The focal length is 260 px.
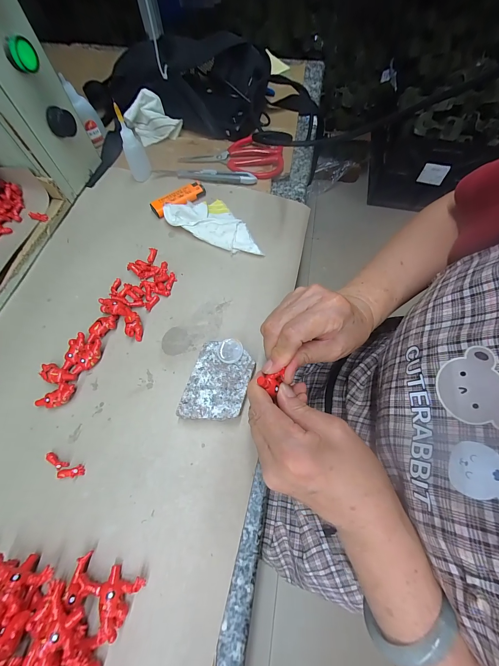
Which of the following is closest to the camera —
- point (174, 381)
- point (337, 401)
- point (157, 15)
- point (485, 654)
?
point (485, 654)

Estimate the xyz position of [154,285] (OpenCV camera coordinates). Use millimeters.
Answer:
(-118, -59, 330)

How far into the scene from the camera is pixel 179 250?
1.178 ft

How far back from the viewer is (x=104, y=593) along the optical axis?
0.680 feet

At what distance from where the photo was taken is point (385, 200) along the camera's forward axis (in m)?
1.45

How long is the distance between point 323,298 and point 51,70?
1.452 feet

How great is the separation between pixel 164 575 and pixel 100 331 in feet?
0.79

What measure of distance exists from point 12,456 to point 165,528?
170mm

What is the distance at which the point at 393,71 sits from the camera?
4.795 ft

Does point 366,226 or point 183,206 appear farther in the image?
point 366,226

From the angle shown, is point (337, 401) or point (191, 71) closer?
point (337, 401)

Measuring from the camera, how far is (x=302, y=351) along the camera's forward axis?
0.22 metres

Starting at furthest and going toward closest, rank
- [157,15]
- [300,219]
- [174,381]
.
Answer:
1. [157,15]
2. [300,219]
3. [174,381]

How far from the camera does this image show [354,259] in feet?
4.28

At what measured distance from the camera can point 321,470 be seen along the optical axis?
16.6 cm

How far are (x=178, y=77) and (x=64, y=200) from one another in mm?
292

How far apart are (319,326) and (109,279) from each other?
288mm

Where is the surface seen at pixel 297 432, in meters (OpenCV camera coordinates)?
(0.032, 0.066, 0.175)

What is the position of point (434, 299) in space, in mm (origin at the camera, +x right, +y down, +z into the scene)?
(156, -28, 222)

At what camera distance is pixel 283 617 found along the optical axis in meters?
0.92

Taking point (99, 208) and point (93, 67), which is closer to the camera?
point (99, 208)

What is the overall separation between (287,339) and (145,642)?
26.1 cm

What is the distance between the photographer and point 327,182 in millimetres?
1510
